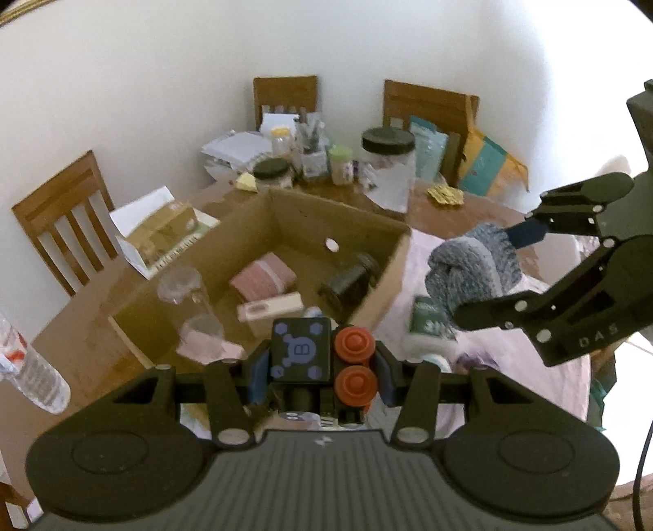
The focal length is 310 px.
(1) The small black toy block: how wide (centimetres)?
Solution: approx. 2.9 cm
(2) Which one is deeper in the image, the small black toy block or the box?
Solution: the box
